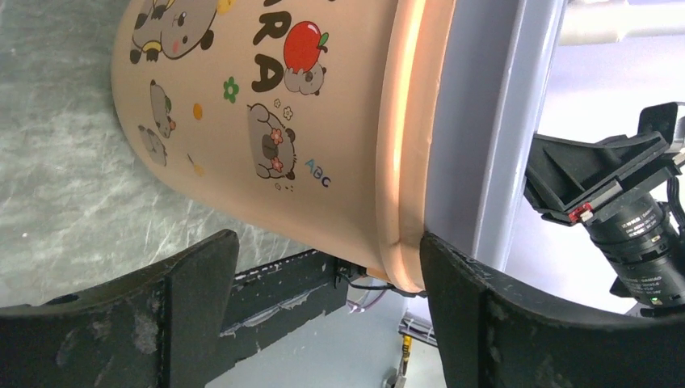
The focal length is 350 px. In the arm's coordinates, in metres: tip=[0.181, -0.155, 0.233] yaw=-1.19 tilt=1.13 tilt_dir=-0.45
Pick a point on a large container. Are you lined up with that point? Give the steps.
Large container: pixel (277, 92)
Spot straight below the gripper: (90, 179)
Offset right in the image ≈ 0.002 m
Offset up in the image ≈ 0.061 m
Image right, in the arm's axes = (cos(yaw), sin(yaw)) = (cos(-1.19), sin(-1.19)) = (0.372, -0.928)
Image up, in the arm's axes = (-sin(yaw), cos(yaw)) = (0.928, 0.372)
Move = offset right × image right + offset up × image up = 0.002 × (0.372, -0.928) + 0.061 × (0.928, 0.372) = (0.057, 0.021) m
New position = tip + move = (0.181, -0.155) + (0.057, 0.021) = (0.238, -0.134) m
Distance to move = √(0.057² + 0.021²) = 0.061 m
Lined up (within 0.02 m)? 0.061 ≥ 0.02, so no
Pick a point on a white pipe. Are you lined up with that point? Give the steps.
White pipe: pixel (605, 22)
Spot straight below the gripper: (90, 179)
Offset right in the image ≈ 0.268 m
Offset up in the image ≈ 0.130 m
Image right, in the arm's axes = (cos(yaw), sin(yaw)) = (cos(-1.19), sin(-1.19)) = (0.372, -0.928)
Image up, in the arm's axes = (-sin(yaw), cos(yaw)) = (0.928, 0.372)
Move = offset right × image right + offset up × image up = 0.268 × (0.372, -0.928) + 0.130 × (0.928, 0.372) = (0.220, -0.200) m
New position = tip + move = (0.181, -0.155) + (0.220, -0.200) = (0.401, -0.355) m
Distance to move = √(0.220² + (-0.200)²) = 0.297 m
Lined up (within 0.02 m)? 0.297 ≥ 0.02, so no
